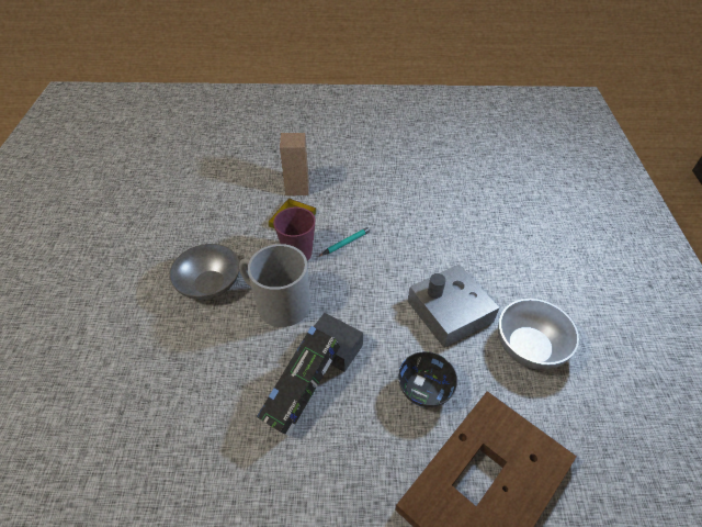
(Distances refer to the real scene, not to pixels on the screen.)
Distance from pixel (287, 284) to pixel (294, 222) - 11.5 cm
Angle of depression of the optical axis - 49°
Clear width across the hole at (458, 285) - 2.0 cm
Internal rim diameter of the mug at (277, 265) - 8.3 cm
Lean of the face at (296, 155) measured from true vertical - 0°
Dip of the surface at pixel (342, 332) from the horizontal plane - 0°
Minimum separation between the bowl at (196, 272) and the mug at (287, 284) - 1.0 cm
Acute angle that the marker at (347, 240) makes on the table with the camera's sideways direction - 37°
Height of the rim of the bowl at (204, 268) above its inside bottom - 3.5 cm
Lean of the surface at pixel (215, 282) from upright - 89°
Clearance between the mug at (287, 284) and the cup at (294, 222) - 3.6 cm
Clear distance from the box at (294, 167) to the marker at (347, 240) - 14.6 cm
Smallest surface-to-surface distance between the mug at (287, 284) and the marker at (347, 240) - 7.6 cm
